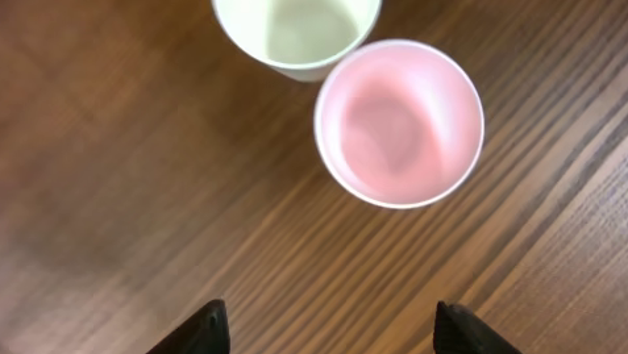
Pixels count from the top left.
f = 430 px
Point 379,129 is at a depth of 27 centimetres.
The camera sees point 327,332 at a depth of 28 centimetres.
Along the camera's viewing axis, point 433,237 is 27 centimetres out.
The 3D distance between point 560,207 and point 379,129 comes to 13 centimetres.
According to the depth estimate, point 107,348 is 29 centimetres from the camera.
